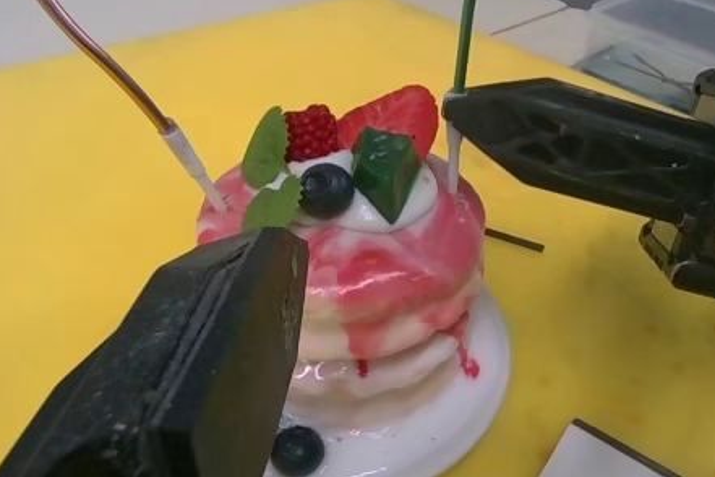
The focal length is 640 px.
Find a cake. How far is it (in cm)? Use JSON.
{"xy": [354, 184], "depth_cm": 16.7}
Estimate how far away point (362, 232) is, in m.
0.163
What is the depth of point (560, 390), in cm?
21.7
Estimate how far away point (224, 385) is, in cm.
6.3
